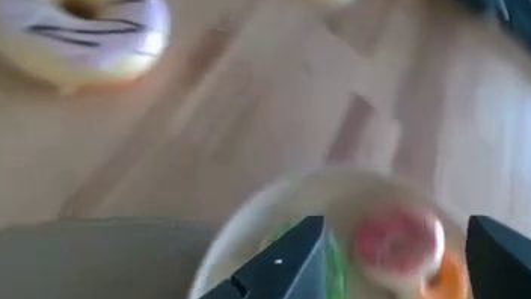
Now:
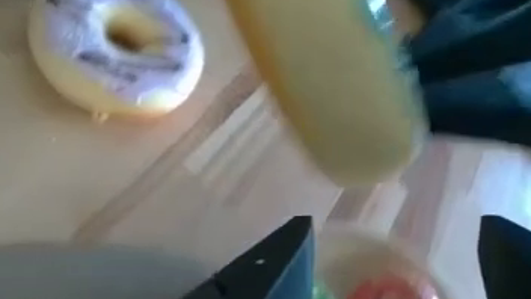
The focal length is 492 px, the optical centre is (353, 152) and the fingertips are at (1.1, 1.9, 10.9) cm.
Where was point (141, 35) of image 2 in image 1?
[94, 0]
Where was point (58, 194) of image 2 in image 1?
[40, 171]
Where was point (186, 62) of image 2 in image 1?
[149, 22]
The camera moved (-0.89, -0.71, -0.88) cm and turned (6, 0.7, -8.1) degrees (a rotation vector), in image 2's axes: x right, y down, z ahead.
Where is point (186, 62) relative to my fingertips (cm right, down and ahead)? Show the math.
Same point in image 1: (149, 22)
Lens distortion: small
Without the rotation = (149, 22) rotated by (-6, -0.7, 8.1) degrees = (163, 48)
Disparity in x = 163 − 186 = -23 px
Pixels from centre = 163 − 353 = -190 px
Depth = (focal length × move right − pixels from centre × move ahead) / disparity = (492 × (-0.89) − (-190) × (-0.88)) / (-23) = (-437.88 − 167.2) / (-23) = -605.08 / (-23) = 26.3 cm
Right of the camera = (x − centre x) × depth / focal length = (186 − 353) × 26.3 / 492 = -8.9 cm
Down from the camera = (y − centre y) × depth / focal length = (62 − 152) × 26.3 / 492 = -4.8 cm
From the fingertips = (right, down, depth) − fingertips = (-8.9, -4.8, 26.3) − (1.1, 1.9, 10.9) = (-10.0, -6.7, 15.4) cm
Between the fingers? no
